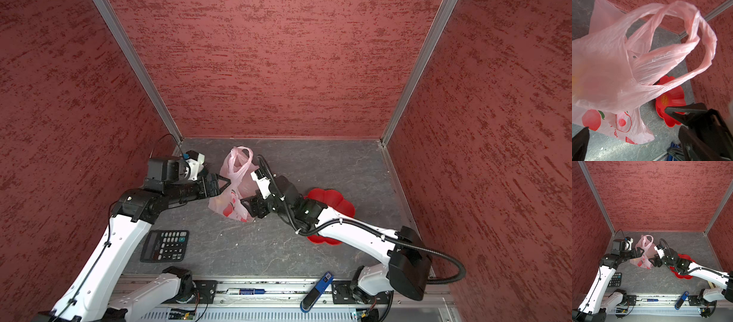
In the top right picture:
What depth does the camera see pixel (x=652, y=109) at? I need it in centimeters. A rough figure will do. Digits only.
=> 47
Say whether pixel (x=716, y=7) is located less than 100 cm from the camera that shot this. (yes/no)
=> Yes.
Range to pixel (x=670, y=31)? I need it in centimeters. A rough figure will do. Digits only.
=> 77
